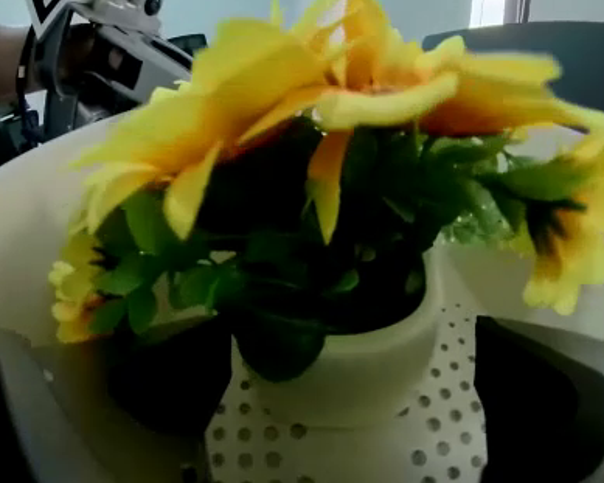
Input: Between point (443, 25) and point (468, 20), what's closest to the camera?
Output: Point (468, 20)
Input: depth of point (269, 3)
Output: Approx. 116.9cm
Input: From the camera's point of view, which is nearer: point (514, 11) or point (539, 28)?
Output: Point (539, 28)
